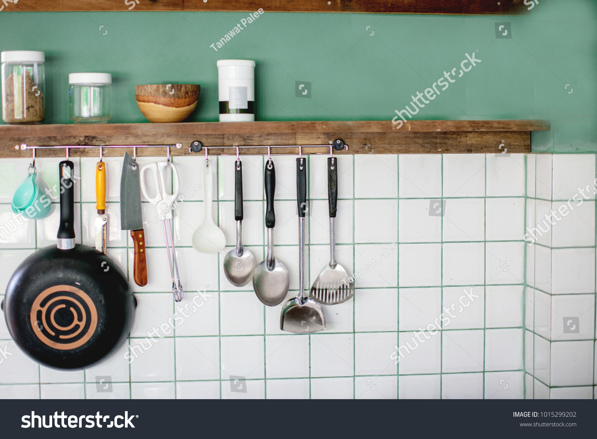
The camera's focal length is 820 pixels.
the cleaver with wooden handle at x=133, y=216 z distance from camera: 6 feet
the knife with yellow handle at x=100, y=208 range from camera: 6 feet
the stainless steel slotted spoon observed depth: 6 feet
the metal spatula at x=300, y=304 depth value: 6 feet
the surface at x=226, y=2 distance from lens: 6 feet
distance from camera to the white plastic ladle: 6 feet
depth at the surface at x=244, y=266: 6 feet
